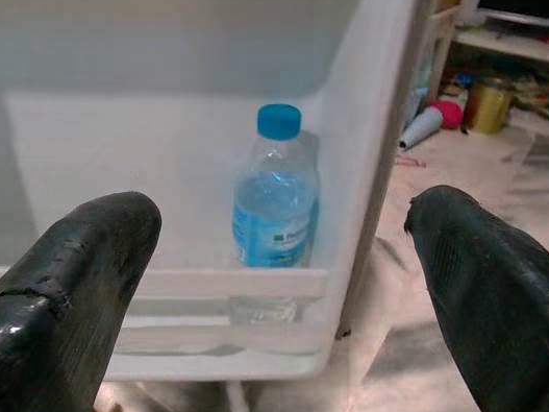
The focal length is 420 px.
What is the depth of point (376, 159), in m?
0.250
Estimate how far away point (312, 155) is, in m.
0.305
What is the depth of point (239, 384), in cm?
66.1
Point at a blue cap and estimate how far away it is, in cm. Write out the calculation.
Location: (278, 120)
Opposite edges: (257, 122), (300, 122)
Span in the image = 300 − 257 = 43 px
Physical span ≈ 2.9 cm
Depth = focal length × physical span ÷ span in the image = 420 × 2.9 ÷ 43 = 28.3 cm
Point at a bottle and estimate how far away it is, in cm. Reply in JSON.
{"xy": [278, 185], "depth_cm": 30.0}
